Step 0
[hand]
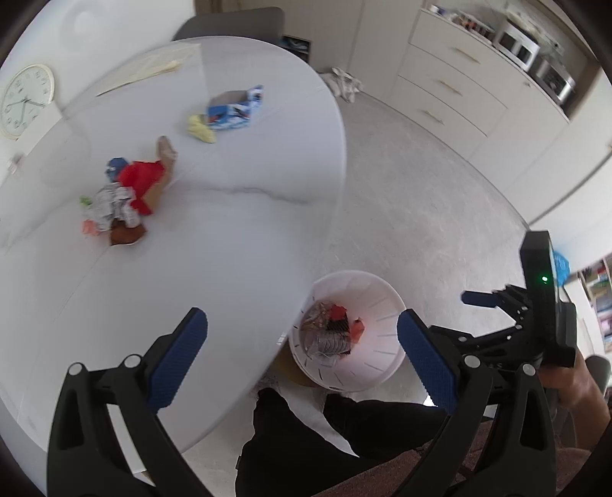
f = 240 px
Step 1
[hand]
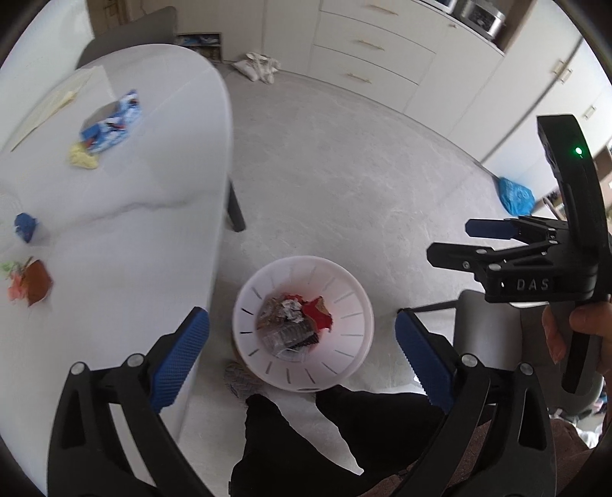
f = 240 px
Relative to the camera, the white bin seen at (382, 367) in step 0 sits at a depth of 44 cm.
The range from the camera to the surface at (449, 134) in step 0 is 137 cm.
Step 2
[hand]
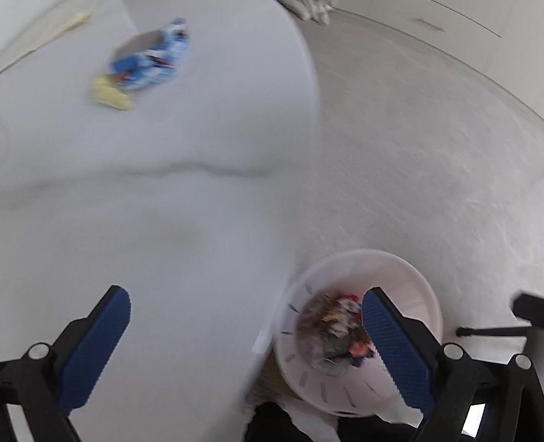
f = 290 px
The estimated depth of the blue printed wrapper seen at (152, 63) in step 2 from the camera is 25 cm.
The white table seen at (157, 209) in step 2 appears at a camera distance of 22 cm.
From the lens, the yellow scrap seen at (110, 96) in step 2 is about 25 cm away.
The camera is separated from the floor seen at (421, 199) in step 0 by 125 cm.
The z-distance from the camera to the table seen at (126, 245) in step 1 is 19 cm.
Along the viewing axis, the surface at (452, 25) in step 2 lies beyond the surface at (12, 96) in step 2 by 78 cm.
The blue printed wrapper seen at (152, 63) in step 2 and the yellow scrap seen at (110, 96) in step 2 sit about 6 cm from each other.
